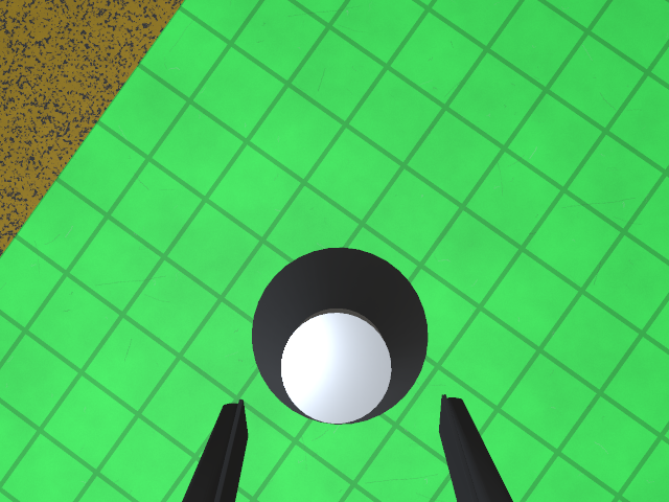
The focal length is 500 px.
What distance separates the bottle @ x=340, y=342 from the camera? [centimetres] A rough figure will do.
13 centimetres

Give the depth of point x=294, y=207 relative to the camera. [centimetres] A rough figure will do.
33 centimetres

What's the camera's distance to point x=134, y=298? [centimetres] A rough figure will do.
33 centimetres

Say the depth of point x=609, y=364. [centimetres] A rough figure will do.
32 centimetres

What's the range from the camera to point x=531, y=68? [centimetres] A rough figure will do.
33 centimetres

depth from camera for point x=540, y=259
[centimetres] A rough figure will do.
33 centimetres

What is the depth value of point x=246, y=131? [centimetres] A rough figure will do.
33 centimetres

